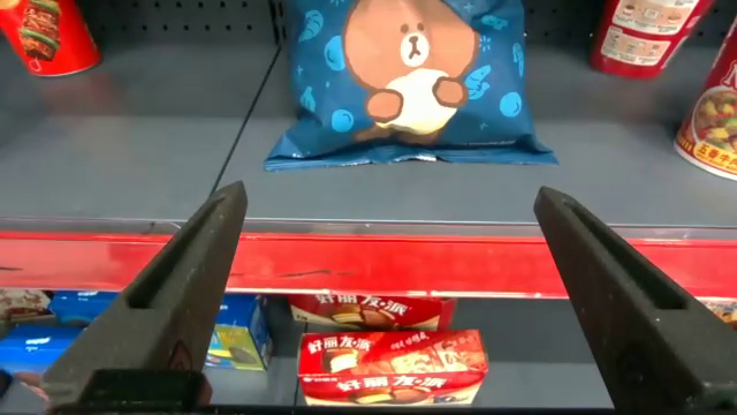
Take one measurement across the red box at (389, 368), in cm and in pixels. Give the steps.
Actual size ~ 23.8 cm
Endpoints: (298, 370), (487, 366)
Size in pixels = sqrt((487 - 298)**2 + (370 - 366)**2) = 189 px
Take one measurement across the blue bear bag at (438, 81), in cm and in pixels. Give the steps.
Actual size ~ 16.3 cm
Endpoints: (291, 85), (523, 80)
Size in pixels = sqrt((523 - 291)**2 + (85 - 80)**2) = 232 px
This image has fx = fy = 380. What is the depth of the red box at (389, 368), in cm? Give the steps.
Distance = focal length * actual size / size in pixels = 380 * 23.8 / 189 = 47.9 cm
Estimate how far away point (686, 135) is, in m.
0.292
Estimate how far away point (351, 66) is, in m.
0.247
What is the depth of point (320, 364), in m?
0.478
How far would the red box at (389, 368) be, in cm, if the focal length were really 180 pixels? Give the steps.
Distance = focal length * actual size / size in pixels = 180 * 23.8 / 189 = 22.7 cm
